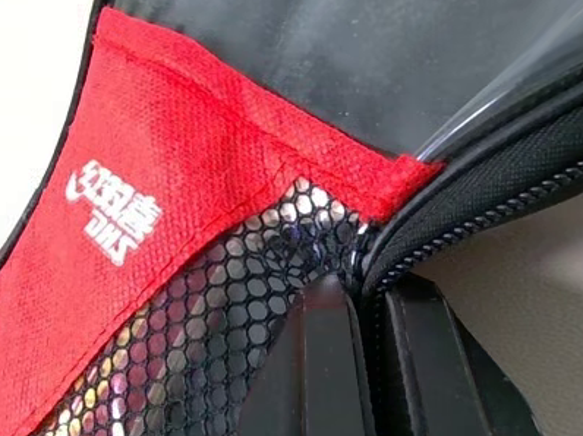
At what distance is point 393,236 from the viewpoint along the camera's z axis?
0.281 ft

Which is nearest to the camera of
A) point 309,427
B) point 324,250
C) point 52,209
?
point 309,427

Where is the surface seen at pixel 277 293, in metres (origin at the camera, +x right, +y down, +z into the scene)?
(-0.002, 0.013, 0.097)

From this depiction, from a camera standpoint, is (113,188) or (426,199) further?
(113,188)

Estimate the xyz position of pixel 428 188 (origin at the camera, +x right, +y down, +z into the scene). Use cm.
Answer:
(2.0, -0.4, 8.3)

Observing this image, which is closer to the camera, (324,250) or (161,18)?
(324,250)

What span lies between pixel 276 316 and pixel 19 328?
2.58 inches

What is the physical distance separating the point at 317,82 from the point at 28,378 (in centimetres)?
8.5

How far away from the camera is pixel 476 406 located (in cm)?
6.3

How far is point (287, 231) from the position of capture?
99 mm

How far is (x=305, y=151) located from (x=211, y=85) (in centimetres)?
2.7

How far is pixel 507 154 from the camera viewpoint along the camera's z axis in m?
0.07

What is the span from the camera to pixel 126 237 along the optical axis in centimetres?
11.4

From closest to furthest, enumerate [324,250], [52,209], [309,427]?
1. [309,427]
2. [324,250]
3. [52,209]

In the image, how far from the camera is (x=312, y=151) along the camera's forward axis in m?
0.10

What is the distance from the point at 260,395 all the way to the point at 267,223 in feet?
0.13

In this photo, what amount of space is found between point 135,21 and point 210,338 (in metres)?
0.08

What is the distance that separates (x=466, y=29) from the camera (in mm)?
99

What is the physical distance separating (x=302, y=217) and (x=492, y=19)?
0.152ft

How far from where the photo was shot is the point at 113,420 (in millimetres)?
107

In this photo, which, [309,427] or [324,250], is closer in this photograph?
[309,427]

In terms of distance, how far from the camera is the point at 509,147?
0.244ft

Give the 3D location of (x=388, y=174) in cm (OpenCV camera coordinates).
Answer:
(1.5, -0.7, 9.0)
